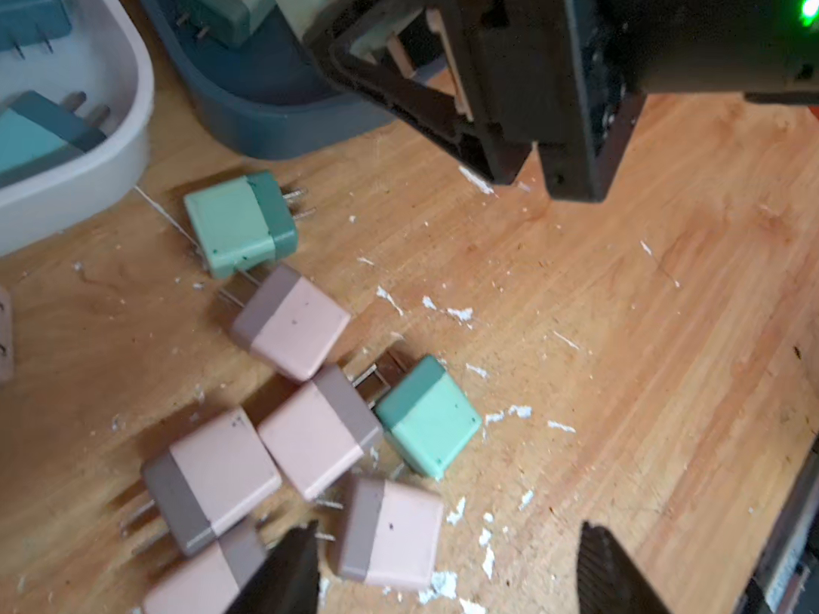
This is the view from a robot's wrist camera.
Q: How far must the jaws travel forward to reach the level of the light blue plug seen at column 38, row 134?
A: 6.7 in
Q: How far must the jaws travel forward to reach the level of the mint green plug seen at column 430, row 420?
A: 5.2 in
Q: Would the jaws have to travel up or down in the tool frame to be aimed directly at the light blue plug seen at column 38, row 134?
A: up
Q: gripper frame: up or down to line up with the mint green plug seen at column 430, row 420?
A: down
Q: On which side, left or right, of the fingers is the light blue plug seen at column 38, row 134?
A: left
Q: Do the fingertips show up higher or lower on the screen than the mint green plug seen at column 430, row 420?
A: lower
